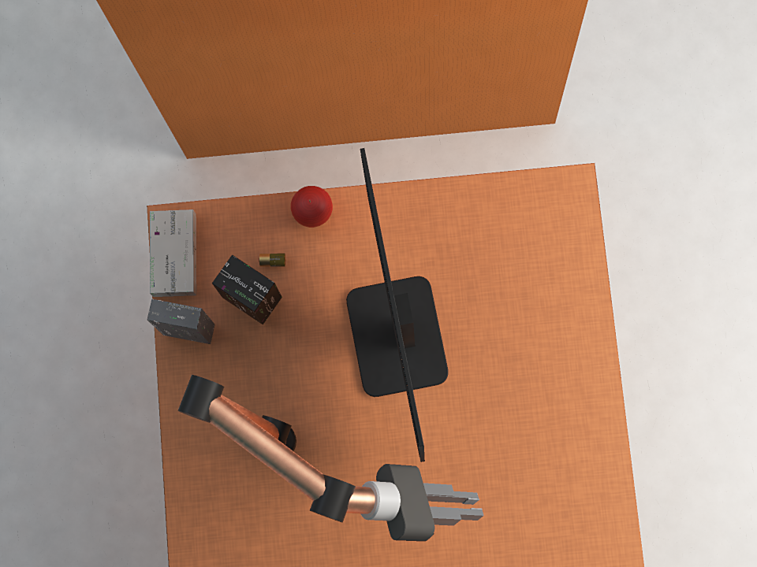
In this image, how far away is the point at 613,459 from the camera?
2887 millimetres

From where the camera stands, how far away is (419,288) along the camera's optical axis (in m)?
2.956

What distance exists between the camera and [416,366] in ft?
9.599

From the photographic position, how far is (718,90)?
12.284ft

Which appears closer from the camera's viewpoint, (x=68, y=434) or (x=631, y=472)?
(x=631, y=472)

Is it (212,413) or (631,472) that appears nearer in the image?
(212,413)

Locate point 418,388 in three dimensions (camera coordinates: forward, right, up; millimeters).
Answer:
(2919, 77, -205)

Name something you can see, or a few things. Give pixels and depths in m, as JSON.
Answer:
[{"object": "box", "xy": [173, 253], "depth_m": 2.958}]

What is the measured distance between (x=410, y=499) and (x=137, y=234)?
1432 mm

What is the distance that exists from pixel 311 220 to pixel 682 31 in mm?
1330

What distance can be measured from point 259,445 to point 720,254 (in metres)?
1.615

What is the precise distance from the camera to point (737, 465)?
11.678 ft

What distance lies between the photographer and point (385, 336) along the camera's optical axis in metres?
2.940

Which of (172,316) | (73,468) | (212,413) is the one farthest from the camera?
(73,468)

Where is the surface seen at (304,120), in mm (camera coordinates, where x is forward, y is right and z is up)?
(3535, -174, 385)

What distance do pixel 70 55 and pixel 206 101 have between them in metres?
0.650

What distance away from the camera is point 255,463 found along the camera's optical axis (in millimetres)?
2909

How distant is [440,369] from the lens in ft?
9.590
